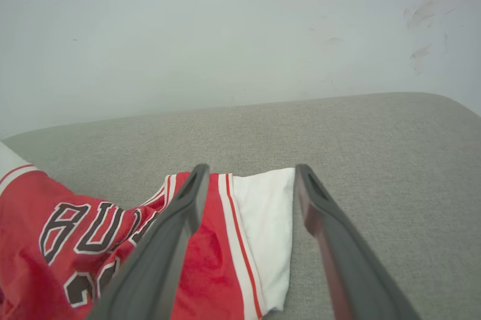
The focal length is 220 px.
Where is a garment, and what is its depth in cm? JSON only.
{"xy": [65, 220], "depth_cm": 17.3}
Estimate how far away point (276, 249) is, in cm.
19.4
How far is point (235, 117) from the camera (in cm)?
41.2
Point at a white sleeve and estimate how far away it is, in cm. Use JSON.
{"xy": [261, 190], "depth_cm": 24.3}
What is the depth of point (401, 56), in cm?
50.3
